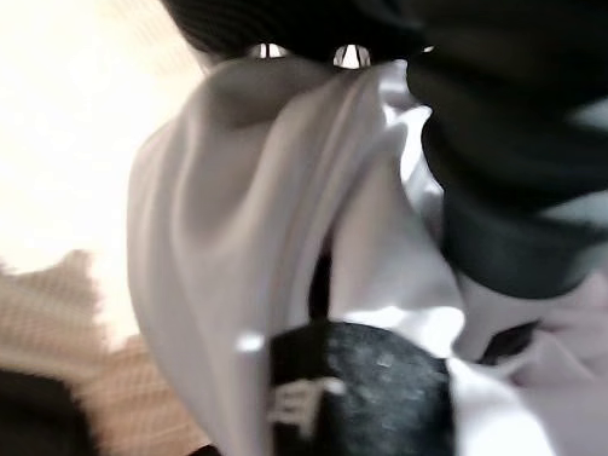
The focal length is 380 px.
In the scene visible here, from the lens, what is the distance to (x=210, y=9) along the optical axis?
0.261 feet

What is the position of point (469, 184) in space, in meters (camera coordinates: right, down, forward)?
(0.029, -0.008, 0.065)

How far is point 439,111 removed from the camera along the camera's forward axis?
63mm

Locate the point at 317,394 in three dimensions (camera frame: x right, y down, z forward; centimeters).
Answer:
(0.2, 2.9, 6.3)

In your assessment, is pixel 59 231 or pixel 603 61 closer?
pixel 603 61

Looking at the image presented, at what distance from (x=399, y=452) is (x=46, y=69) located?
28.9cm

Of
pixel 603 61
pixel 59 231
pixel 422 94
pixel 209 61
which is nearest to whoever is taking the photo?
pixel 603 61

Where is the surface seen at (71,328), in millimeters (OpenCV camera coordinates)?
(-125, 55, 212)

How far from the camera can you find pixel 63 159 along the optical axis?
0.798ft

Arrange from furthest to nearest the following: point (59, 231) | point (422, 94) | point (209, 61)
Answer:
point (59, 231)
point (209, 61)
point (422, 94)

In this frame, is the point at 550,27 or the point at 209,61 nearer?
the point at 550,27

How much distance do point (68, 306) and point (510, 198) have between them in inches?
9.01

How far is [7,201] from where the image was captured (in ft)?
0.667

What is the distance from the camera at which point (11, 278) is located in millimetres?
192

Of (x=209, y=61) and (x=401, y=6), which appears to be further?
(x=209, y=61)

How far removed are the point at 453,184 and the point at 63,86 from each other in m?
0.274

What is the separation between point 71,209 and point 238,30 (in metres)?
0.198

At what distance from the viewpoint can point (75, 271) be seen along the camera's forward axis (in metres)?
0.226

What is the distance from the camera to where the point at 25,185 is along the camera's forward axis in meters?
0.215

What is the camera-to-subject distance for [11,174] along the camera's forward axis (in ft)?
0.686

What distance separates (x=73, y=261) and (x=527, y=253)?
0.771 feet

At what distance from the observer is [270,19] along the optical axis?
0.081 metres
